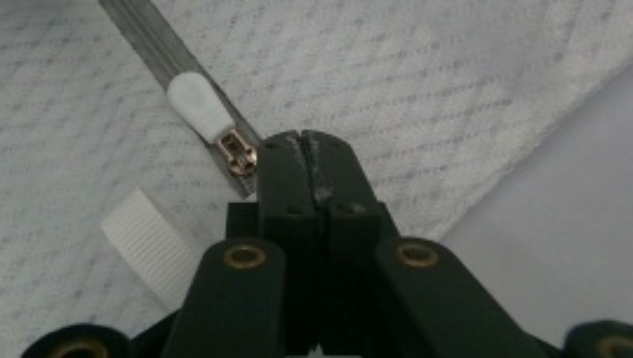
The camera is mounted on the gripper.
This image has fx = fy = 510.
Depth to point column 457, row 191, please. 4.4 inches
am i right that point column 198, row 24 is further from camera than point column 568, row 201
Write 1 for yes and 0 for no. 1
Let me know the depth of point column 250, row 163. 4.4 inches
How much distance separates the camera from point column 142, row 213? 3.5 inches
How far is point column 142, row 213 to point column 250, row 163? 1.2 inches
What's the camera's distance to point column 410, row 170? 4.5 inches
